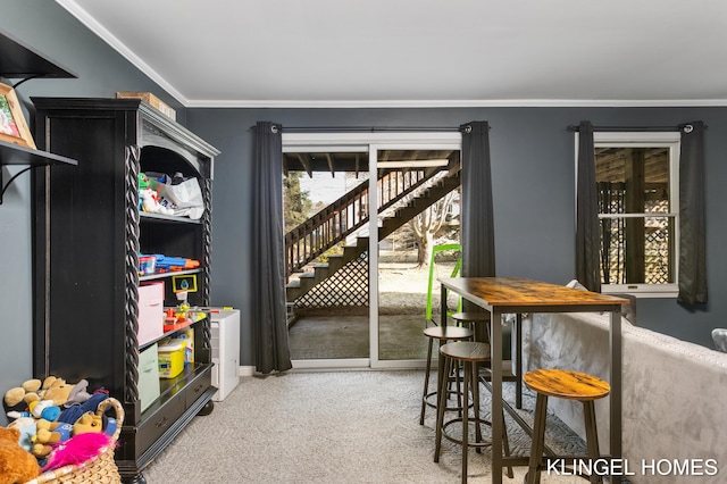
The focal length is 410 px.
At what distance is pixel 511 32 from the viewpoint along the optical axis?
2.49m

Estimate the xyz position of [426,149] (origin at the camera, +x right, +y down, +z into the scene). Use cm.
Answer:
(59, -87, 384)

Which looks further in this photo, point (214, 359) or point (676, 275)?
point (676, 275)

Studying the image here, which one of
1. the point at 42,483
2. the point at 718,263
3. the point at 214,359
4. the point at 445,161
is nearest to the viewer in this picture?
the point at 42,483

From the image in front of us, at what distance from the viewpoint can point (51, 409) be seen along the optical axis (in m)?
1.71

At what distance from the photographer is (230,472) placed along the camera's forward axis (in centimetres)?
212

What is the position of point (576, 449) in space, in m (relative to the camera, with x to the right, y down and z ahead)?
(1.21, 1.17, 2.32)

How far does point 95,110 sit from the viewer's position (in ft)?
6.39

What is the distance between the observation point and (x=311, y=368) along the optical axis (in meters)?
3.80

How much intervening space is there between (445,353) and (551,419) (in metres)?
1.18

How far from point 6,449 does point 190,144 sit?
1825 mm

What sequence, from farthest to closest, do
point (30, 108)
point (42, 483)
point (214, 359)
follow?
point (214, 359)
point (30, 108)
point (42, 483)

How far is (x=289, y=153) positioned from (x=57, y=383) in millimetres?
2819

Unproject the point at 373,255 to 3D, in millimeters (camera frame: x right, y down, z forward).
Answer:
(91, 123, 3854)

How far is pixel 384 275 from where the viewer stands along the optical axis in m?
4.66

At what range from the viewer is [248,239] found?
373 cm

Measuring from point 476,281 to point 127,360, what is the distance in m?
2.04

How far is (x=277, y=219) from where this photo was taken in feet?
11.9

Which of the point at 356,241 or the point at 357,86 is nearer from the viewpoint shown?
the point at 357,86

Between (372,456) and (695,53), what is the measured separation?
3.36 metres

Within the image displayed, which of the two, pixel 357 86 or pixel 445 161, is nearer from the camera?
pixel 357 86

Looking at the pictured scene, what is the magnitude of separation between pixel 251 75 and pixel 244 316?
204cm

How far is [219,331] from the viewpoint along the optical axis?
10.0 feet
